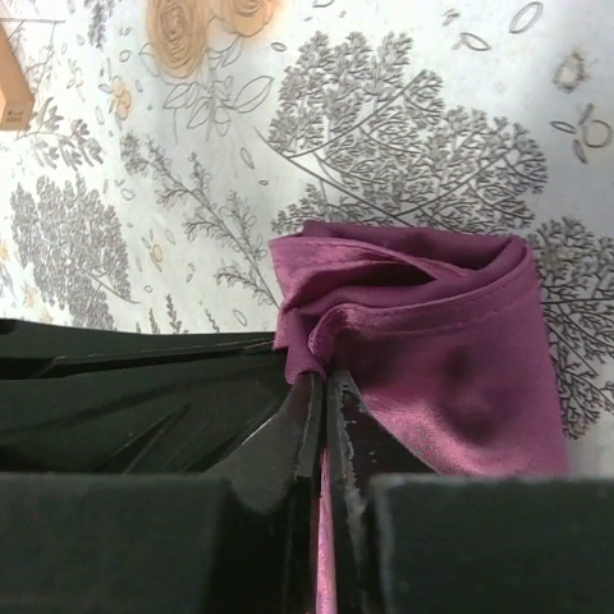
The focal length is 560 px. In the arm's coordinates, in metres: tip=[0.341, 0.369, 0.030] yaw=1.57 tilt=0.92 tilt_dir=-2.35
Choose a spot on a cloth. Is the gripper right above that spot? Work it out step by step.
Cloth: at (412, 306)
Going straight down, the gripper lands at: (383, 357)
Error right in the image: about 0.028 m
Error up in the image: about 0.027 m
Image right, in the arm's axes = (cos(yaw), sin(yaw)) = (cos(1.57), sin(1.57)) = (0.001, 1.000)
Image up, in the arm's axes = (-sin(yaw), cos(yaw)) = (-1.000, 0.001)
Move = error right * image right + error up * image up = 0.028 * (0.001, 1.000) + 0.027 * (-1.000, 0.001) = (-0.027, 0.028) m
Target = tip + move = (0.341, 0.369) + (-0.027, 0.028) = (0.314, 0.397) m
Length of the move = sqrt((-0.027)^2 + 0.028^2) = 0.039 m
Lined up (within 0.02 m)? 0.039 >= 0.02, so no
